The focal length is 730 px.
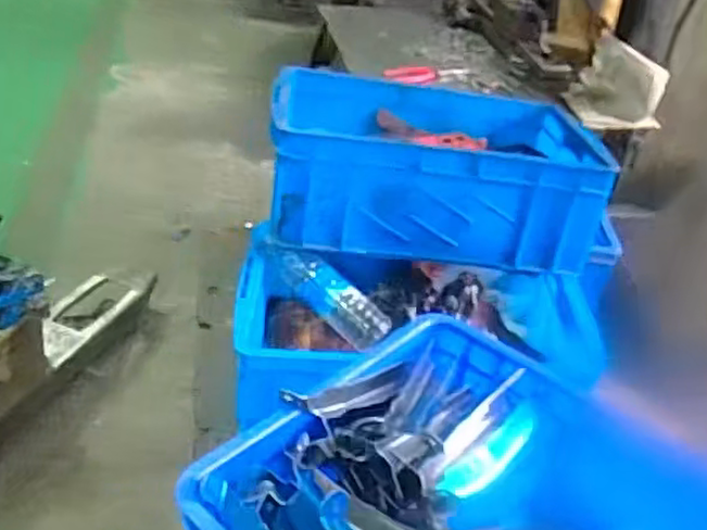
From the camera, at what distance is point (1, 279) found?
5.047ft

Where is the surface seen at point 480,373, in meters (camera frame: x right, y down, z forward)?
(0.129, 0.110, 0.744)

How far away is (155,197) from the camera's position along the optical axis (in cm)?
263.3

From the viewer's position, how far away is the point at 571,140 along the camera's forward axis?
1.139m

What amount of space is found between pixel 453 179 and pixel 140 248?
155.3cm

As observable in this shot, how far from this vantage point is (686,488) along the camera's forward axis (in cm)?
69.9

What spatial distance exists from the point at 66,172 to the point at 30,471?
4.030ft

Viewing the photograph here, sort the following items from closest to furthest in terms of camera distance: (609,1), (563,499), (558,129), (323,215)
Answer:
1. (563,499)
2. (323,215)
3. (558,129)
4. (609,1)

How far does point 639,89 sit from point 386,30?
53.2 centimetres

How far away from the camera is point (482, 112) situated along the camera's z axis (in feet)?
4.026

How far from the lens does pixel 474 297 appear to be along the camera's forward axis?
3.439ft

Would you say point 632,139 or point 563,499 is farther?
point 632,139

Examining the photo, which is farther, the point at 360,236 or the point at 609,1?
the point at 609,1

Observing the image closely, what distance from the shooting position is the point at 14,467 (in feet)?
4.763

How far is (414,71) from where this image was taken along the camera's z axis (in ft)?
4.576

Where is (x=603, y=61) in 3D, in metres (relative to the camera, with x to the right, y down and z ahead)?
(0.494, -0.402, 1.447)

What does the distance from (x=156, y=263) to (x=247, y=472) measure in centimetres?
173.6

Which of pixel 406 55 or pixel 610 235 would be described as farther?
pixel 406 55

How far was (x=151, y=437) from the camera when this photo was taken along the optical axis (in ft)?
5.404

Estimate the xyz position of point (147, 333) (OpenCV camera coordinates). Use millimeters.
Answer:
(-530, 177, 1893)

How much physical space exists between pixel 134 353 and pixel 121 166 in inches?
34.24

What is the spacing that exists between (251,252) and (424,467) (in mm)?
507

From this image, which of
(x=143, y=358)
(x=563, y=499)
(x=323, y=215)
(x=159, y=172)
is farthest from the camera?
(x=159, y=172)
